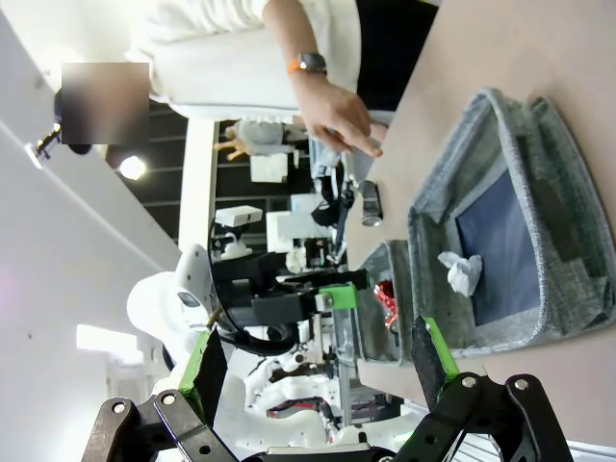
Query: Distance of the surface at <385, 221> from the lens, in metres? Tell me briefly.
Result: Approximately 0.857 m.
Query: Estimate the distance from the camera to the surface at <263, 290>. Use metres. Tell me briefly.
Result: It's 0.411 m away.
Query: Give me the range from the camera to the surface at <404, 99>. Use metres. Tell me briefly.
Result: Approximately 0.668 m.
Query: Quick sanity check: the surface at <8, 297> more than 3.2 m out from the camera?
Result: no
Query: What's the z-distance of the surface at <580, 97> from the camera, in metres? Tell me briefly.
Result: Depth: 0.223 m.
